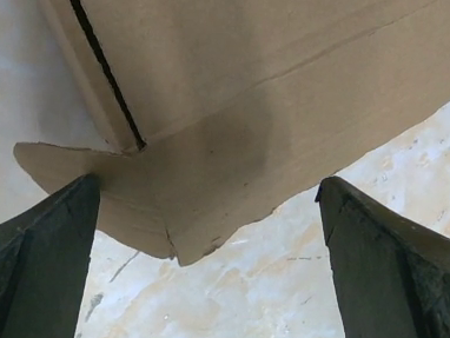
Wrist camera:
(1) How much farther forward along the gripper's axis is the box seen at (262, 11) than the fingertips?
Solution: 3.9 cm
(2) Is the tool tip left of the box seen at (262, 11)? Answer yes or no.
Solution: Yes
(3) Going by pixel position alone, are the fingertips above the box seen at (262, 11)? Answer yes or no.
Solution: No
